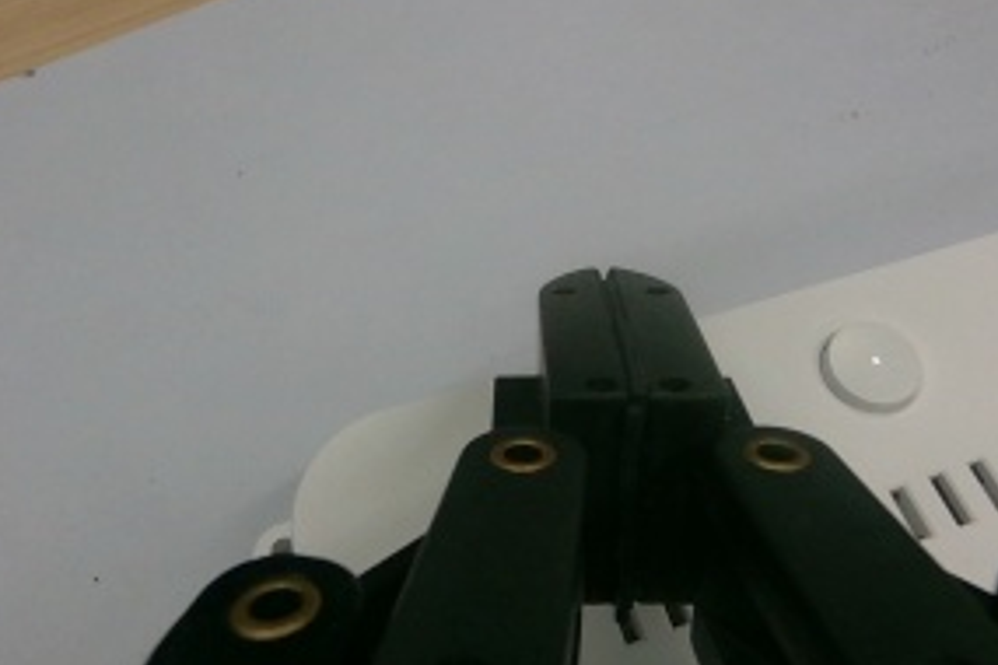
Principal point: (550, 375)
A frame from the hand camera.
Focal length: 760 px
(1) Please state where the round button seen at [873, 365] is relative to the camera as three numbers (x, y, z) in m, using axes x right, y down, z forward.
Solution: (0.049, -0.001, 0.115)
